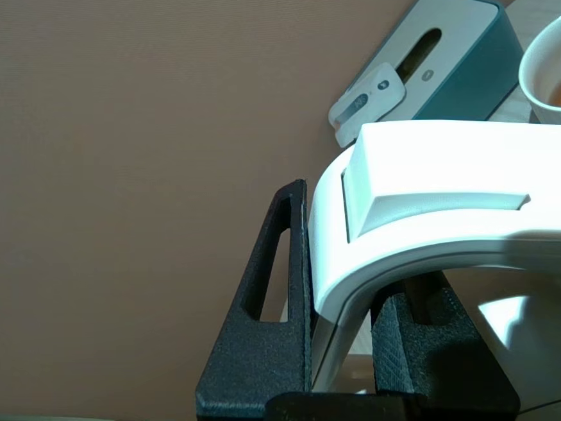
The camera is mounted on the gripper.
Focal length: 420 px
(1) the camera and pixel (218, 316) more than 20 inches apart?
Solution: Yep.
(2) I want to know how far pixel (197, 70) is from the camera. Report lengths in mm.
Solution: 419 millimeters.
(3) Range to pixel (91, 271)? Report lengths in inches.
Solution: 20 inches.
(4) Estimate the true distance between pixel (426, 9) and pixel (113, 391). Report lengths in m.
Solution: 0.64 meters.
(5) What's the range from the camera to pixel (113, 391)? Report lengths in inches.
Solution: 24 inches.
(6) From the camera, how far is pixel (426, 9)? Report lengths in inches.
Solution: 17 inches.
